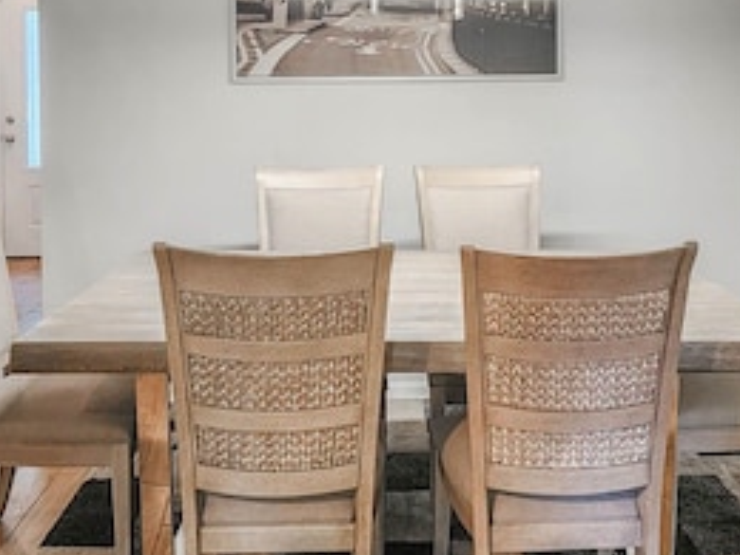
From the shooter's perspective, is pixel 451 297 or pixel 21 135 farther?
pixel 21 135

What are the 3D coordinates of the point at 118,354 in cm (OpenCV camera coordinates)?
(-55, 16, 228)

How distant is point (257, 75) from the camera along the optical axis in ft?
13.4

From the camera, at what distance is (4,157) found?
7573mm

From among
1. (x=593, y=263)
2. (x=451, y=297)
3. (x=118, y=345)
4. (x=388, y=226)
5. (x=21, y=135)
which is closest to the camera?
(x=593, y=263)

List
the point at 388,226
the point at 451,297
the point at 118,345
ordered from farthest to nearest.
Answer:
the point at 388,226
the point at 451,297
the point at 118,345

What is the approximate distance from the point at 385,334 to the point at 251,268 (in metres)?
0.38

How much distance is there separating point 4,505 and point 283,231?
120cm

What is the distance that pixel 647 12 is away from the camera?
13.3 ft

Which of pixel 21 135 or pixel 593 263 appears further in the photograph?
pixel 21 135

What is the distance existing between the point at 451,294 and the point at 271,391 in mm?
839

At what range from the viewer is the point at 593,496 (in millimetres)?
2123

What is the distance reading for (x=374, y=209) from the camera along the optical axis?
140 inches

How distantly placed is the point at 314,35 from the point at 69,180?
1139 millimetres

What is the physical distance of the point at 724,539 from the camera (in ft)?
9.67

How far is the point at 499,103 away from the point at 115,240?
64.7 inches

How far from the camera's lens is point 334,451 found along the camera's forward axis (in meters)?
2.07

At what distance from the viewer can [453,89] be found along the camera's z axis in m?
4.10

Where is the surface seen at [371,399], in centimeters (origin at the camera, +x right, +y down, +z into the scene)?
(0, 23, 204)

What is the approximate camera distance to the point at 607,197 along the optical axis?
4.20 meters

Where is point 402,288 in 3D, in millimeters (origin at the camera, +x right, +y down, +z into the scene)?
(88, 24, 2808)

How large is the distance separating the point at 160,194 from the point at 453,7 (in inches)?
54.8

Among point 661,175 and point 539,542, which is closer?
point 539,542
